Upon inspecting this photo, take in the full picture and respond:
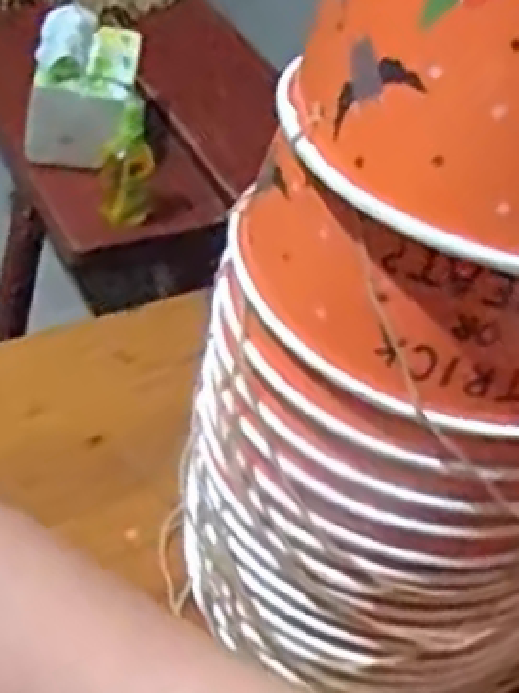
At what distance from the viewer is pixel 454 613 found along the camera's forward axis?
446 millimetres

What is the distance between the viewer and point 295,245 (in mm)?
389

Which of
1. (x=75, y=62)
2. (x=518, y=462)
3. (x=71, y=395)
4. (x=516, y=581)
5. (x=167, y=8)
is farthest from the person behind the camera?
(x=167, y=8)

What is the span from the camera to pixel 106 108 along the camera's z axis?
102.4cm

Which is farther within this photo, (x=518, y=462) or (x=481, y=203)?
(x=518, y=462)

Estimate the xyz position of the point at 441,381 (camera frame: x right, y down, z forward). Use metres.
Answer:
(0.058, 0.011, 0.373)

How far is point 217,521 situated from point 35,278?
2.307 feet

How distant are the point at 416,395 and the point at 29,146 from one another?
73.5 cm

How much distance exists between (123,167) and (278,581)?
23.74 inches

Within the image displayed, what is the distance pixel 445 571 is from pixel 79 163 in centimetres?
70.5

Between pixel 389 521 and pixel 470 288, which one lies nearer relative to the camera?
pixel 470 288

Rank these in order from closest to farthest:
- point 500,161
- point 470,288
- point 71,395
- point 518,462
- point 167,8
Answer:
point 500,161 → point 470,288 → point 518,462 → point 71,395 → point 167,8

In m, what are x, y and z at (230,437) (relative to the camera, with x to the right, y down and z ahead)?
(-0.011, 0.034, 0.435)

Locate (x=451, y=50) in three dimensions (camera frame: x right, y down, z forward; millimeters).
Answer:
(53, -82, 315)

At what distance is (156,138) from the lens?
985 millimetres

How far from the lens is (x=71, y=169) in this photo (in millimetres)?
1046

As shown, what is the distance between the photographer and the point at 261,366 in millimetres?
416

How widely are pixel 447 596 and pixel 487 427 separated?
0.280 ft

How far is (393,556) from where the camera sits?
426 millimetres

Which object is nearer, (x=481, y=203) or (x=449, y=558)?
(x=481, y=203)

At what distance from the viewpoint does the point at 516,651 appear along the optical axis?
484mm

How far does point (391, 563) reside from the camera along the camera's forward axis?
427mm

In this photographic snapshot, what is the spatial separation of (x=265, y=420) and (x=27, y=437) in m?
0.198
